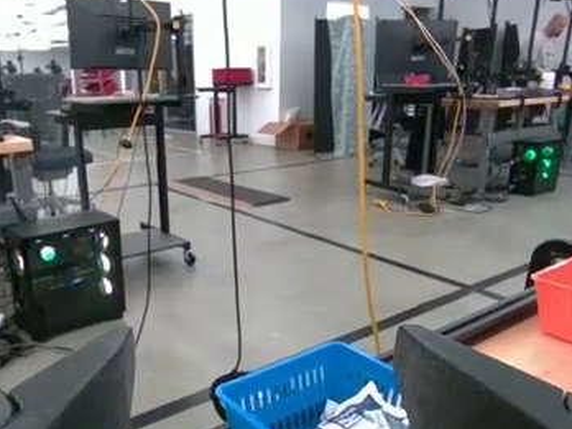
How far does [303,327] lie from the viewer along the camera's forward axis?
1.852 m

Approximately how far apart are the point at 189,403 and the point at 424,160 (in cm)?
275.2

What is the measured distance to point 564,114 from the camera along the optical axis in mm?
3958

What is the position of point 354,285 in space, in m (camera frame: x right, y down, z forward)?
(0.270, 0.292, 2.222)

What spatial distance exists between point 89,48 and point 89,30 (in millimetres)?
69

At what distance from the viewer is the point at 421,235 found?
2881 mm

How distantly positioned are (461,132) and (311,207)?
1.123 m

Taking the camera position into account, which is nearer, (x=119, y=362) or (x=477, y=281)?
(x=119, y=362)

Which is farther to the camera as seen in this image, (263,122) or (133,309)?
(263,122)

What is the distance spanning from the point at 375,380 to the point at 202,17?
4.679m

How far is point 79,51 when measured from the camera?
81.98 inches

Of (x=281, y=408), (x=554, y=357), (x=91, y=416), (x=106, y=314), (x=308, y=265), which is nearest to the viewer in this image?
(x=91, y=416)

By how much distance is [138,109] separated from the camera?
2256 mm

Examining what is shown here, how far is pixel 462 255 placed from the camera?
2.618m

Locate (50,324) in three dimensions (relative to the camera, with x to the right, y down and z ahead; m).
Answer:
(-0.864, 0.402, 1.833)

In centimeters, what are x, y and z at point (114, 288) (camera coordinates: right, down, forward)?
(-65.9, 28.2, 196.1)

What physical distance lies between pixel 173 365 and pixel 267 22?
3.804m

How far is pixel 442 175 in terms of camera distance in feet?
12.113

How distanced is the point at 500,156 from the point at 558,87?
1.950ft

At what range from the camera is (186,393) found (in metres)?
1.482

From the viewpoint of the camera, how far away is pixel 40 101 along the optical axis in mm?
2470

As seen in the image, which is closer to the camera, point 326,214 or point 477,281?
point 477,281

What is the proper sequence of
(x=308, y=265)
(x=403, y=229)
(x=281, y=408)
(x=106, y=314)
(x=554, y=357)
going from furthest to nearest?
1. (x=403, y=229)
2. (x=308, y=265)
3. (x=106, y=314)
4. (x=554, y=357)
5. (x=281, y=408)
